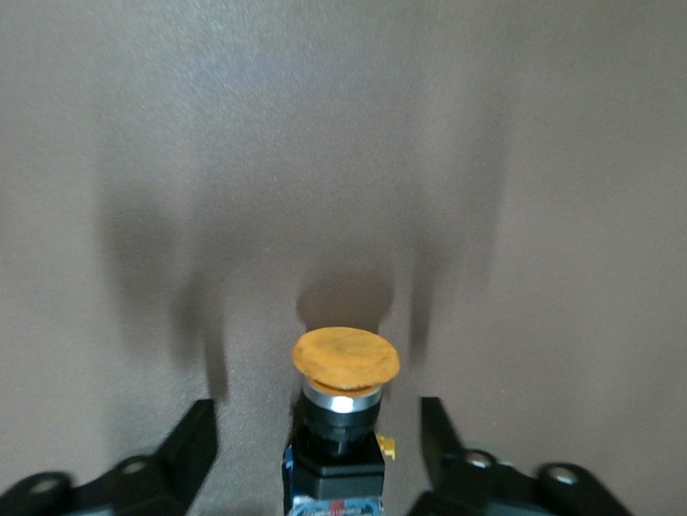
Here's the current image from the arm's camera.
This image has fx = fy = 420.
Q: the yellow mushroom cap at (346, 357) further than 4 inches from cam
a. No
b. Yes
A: b
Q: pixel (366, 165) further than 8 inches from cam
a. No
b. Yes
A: a
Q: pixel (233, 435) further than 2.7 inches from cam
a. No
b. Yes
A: b
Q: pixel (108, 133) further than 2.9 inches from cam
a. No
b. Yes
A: b
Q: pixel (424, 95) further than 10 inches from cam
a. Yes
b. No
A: b
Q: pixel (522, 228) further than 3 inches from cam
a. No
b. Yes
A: b
